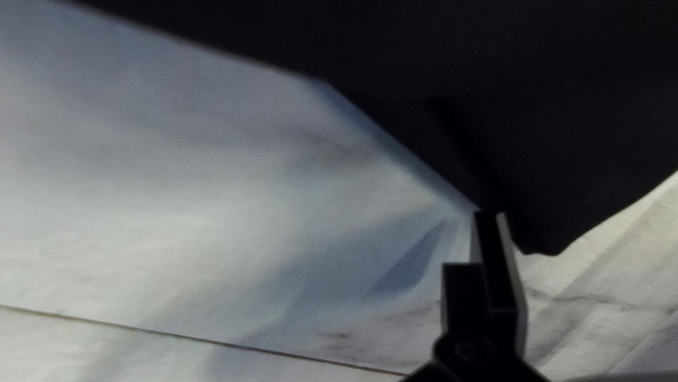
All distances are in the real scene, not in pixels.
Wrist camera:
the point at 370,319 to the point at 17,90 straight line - 0.100 metres
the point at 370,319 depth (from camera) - 0.164 metres
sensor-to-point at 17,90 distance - 0.092 metres
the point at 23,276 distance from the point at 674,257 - 0.214 metres
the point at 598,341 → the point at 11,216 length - 0.217 metres
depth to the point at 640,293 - 0.233 metres
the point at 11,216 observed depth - 0.103 metres
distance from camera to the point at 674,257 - 0.227 metres
